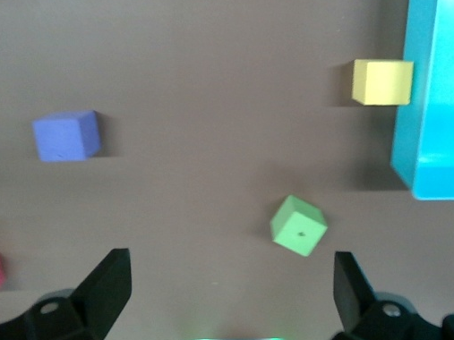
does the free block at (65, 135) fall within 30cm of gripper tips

no

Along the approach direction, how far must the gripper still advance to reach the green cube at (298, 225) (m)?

0.352

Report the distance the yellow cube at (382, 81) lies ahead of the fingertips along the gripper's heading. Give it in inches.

12.8

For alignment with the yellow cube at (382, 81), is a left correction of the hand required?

no

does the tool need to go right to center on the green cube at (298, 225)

yes

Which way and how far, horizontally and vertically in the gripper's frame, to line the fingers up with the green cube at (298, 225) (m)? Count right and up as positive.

0.076, -0.123

